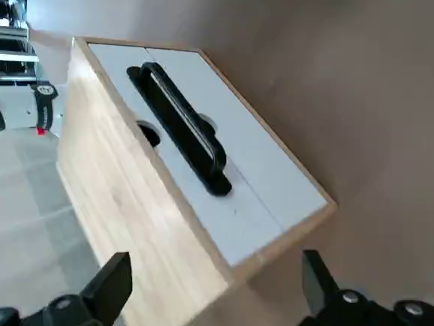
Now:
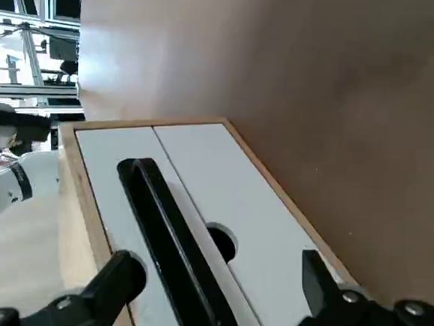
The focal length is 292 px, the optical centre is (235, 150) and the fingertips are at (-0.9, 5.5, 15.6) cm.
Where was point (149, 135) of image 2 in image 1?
[144, 53]
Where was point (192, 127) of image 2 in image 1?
[176, 52]
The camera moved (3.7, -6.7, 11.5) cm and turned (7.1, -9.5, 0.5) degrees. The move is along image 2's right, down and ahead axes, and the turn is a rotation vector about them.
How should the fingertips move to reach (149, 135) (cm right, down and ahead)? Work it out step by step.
Match in image 1: (144, 53)
Lens distortion: small
With the camera's turn undone = (144, 53) rotated by (-7.1, 9.5, -0.5) degrees = (196, 95)
Disparity in x = 196 - 149 = 47 px
Pixels from centre = 196 - 235 = -39 px
Depth = (focal length * move right - pixels from centre * move ahead) / disparity = (292 * 3.7 - (-39) * 11.5) / 47 = (1080.4 - (-448.5)) / 47 = 1528.9 / 47 = 32.5 cm
Right of the camera = (x - centre x) * depth / focal length = (149 - 235) * 32.5 / 292 = -9.6 cm
Down from the camera = (y - centre y) * depth / focal length = (135 - 150) * 32.5 / 292 = -1.7 cm
Offset = (right, down, depth) - fingertips = (-9.6, -1.7, 32.5) - (-0.9, 5.5, 15.6) = (-8.7, -7.2, 16.9) cm
Between the fingers? no
